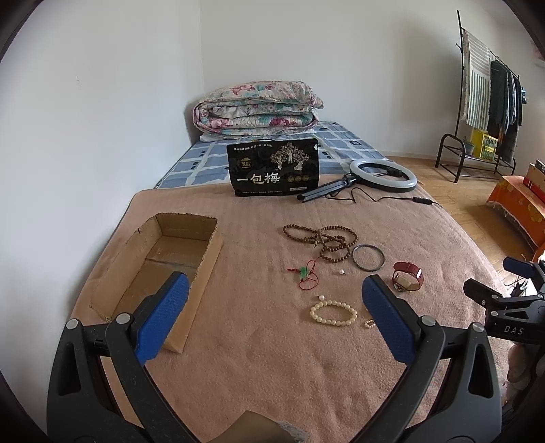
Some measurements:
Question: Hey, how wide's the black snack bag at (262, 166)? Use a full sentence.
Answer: From the image, the width of the black snack bag at (262, 166) is estimated at 0.147m.

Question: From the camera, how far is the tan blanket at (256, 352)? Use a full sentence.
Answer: From the viewpoint of this photo, the tan blanket at (256, 352) is 0.245m away.

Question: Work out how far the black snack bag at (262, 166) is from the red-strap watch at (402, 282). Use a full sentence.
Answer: From the black snack bag at (262, 166) to the red-strap watch at (402, 282) it is 0.422m.

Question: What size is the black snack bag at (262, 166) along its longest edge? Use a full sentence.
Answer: Based on the photo, the length of the black snack bag at (262, 166) is estimated at 0.236m.

